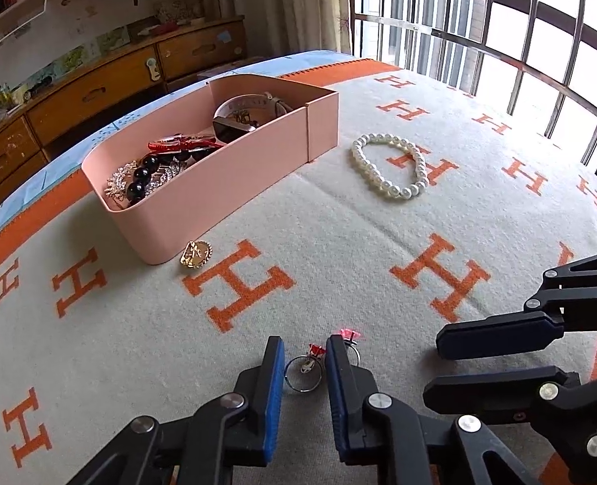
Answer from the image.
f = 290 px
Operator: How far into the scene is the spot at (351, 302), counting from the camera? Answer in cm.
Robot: Around 14.0 centimetres.
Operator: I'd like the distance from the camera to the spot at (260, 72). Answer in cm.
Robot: 40.6 centimetres.
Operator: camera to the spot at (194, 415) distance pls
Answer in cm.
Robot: The spot at (194, 415) sits about 6.7 centimetres away.
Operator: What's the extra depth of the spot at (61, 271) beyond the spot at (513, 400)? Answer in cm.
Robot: The spot at (61, 271) is 9.8 centimetres farther back.
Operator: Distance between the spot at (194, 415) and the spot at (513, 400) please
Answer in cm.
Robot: Straight line: 10.1 centimetres.
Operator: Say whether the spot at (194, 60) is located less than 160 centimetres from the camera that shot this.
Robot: yes
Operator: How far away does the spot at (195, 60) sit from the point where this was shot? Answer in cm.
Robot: Estimated at 85.1 centimetres.
